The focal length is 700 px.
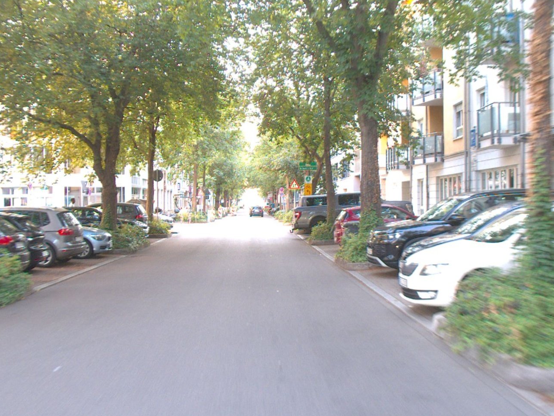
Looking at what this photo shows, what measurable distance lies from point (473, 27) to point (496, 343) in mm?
5145

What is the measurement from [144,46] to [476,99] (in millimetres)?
14441

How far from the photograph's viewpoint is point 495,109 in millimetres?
23305

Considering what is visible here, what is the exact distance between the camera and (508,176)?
2511 cm

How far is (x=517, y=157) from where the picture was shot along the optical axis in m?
23.9

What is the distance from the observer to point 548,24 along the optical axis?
729cm

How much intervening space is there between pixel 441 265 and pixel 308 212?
75.5ft

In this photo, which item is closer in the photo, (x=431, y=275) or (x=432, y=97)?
(x=431, y=275)

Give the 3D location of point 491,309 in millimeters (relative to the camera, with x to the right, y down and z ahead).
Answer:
(2322, 1046, 7596)

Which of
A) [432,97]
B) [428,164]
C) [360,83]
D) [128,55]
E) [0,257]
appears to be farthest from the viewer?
[428,164]

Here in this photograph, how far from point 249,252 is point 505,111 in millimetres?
9662

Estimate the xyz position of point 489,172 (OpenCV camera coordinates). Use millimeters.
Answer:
(8823, -1404, 29005)

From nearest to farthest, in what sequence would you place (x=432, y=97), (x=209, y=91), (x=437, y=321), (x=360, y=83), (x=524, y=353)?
(x=524, y=353) → (x=437, y=321) → (x=360, y=83) → (x=209, y=91) → (x=432, y=97)

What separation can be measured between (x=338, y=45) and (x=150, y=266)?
738cm

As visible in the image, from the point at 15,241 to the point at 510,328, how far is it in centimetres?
1099

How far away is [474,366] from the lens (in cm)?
690

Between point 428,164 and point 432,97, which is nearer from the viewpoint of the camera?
point 432,97

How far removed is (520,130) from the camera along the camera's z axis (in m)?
23.4

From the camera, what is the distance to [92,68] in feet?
63.4

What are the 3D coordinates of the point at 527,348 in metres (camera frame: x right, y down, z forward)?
(2.21, 1.18, 6.17)

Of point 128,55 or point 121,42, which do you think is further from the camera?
point 128,55

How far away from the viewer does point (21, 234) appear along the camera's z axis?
14705mm

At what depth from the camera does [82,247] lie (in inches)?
766
